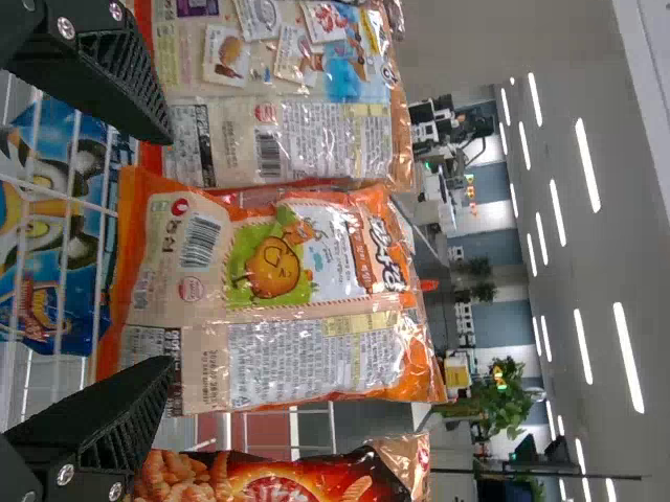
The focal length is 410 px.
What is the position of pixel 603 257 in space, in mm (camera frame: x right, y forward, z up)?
(2760, 4282, -97)

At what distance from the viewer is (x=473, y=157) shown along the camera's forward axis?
22.948ft

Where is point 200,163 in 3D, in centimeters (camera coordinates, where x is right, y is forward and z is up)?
(-10.0, 29.6, 6.1)

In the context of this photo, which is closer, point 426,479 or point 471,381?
point 426,479

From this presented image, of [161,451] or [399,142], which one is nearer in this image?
[161,451]

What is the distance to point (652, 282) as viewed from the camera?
137.56 inches

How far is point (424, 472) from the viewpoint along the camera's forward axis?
11.42 inches

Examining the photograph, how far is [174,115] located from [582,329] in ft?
18.947

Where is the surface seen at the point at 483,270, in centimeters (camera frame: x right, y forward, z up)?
(236.2, 679.0, -36.0)

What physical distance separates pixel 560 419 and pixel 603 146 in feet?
13.716

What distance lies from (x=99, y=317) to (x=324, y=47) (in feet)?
0.903

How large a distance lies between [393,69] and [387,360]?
232mm

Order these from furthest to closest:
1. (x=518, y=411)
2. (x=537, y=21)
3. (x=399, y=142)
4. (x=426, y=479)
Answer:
(x=518, y=411) → (x=537, y=21) → (x=399, y=142) → (x=426, y=479)

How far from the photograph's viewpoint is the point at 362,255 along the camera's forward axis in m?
0.278

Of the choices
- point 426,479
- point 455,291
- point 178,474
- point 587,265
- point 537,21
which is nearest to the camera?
point 178,474

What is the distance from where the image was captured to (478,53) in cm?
165.2

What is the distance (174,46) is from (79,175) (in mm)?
153

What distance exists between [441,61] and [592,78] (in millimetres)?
3160

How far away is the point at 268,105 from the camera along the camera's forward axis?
300mm

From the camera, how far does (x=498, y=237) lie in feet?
22.129

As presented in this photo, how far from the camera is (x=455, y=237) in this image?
696.2cm

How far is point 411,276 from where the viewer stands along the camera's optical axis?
12.25 inches

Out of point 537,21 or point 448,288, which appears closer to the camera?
point 537,21
